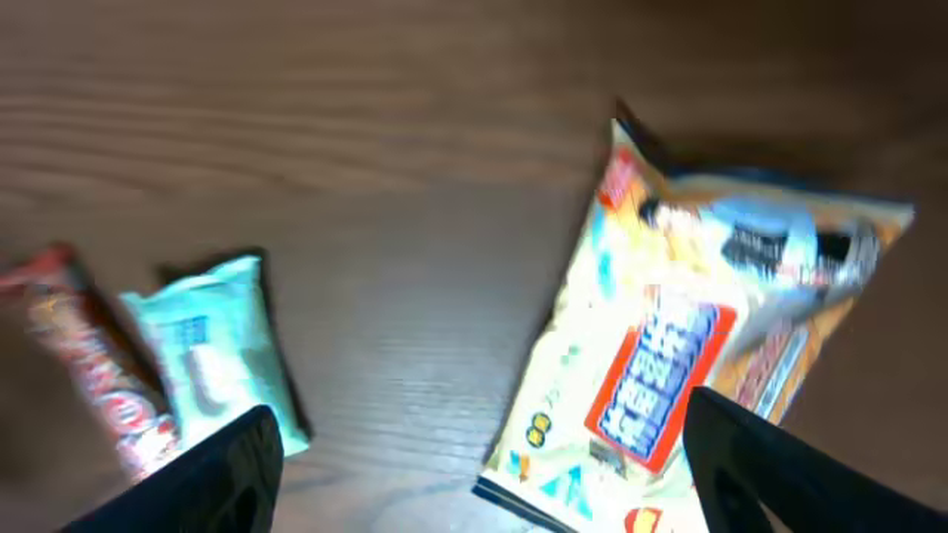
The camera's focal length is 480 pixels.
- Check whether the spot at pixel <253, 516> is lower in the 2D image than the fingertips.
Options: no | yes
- yes
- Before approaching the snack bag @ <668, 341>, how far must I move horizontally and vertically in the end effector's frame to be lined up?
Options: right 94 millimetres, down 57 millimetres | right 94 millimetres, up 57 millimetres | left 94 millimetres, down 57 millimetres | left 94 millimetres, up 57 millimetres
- right 94 millimetres, down 57 millimetres
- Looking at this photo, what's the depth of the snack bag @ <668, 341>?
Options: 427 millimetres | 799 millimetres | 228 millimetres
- 228 millimetres
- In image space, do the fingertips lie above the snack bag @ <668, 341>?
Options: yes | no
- no
